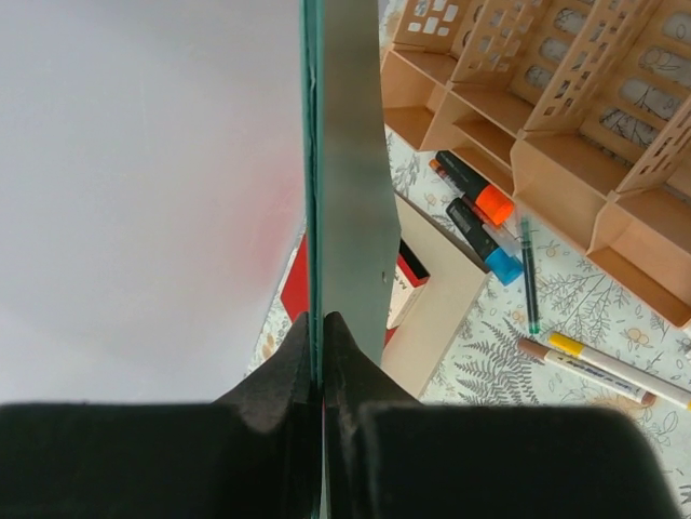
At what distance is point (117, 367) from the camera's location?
748 mm

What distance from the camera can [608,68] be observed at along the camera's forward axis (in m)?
0.37

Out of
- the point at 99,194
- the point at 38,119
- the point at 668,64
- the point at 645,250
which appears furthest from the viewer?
the point at 99,194

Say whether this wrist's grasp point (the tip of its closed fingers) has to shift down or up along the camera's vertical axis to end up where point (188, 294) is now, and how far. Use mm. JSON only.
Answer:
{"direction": "down", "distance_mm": 36}

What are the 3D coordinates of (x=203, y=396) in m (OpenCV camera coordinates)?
(-0.312, 0.299, 1.002)

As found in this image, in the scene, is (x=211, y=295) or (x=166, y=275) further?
(x=211, y=295)

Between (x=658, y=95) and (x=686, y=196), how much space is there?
7.8 centimetres

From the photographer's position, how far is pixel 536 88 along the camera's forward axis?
1.406ft

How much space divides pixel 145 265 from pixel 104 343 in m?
0.16

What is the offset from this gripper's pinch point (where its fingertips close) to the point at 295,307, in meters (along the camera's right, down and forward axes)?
(-0.081, 0.064, 0.664)

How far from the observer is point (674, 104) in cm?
35.5

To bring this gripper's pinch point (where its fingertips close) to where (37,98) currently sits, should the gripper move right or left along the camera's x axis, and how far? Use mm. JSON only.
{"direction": "left", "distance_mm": 273}

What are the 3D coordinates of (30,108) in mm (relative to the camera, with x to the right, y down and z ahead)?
(-289, -138, 412)

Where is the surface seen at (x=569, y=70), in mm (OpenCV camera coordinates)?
(157, -132, 335)

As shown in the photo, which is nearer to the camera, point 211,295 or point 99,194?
point 99,194

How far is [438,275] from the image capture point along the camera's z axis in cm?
54.0

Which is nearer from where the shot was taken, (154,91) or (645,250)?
(645,250)

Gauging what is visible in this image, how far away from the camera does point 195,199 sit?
0.60 meters

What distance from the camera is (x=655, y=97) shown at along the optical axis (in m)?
0.36

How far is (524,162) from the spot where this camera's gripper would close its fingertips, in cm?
30.0

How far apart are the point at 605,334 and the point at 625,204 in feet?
0.51

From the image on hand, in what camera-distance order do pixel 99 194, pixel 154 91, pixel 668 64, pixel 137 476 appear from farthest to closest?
pixel 99 194, pixel 154 91, pixel 668 64, pixel 137 476

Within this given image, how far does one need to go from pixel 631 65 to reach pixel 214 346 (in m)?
0.76

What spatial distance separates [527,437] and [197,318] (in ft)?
2.65

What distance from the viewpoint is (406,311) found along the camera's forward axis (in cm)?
58.6

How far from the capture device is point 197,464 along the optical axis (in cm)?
3.1

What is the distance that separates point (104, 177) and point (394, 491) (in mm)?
555
